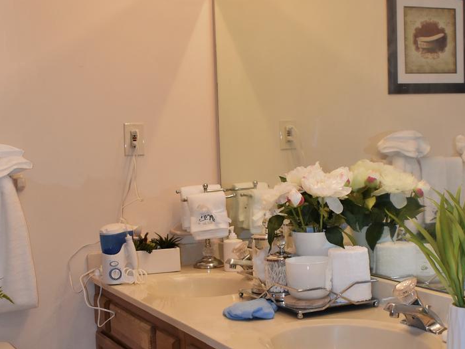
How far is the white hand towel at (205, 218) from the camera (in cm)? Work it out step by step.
Edge pixels: (208, 191), (208, 239)
True size ≈ 18.3 cm
Size in pixels = 239 - 191 = 48 px
Focal length ≈ 770 px
Distance from the camera = focal length * true size / size in pixels = 770 * 18.3 / 48 = 293.6 cm
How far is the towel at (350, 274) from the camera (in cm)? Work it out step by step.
Edge pixels: (351, 246), (351, 303)
True size ≈ 16.7 cm
Size in pixels = 303 - 246 = 57 px
Distance from the camera = focal length * true size / size in pixels = 770 * 16.7 / 57 = 225.6 cm
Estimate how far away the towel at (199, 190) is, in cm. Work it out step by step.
Edge pixels: (188, 185), (188, 232)
True size ≈ 18.7 cm
Size in pixels = 232 - 185 = 47 px
Distance from the camera = focal length * true size / size in pixels = 770 * 18.7 / 47 = 306.4 cm
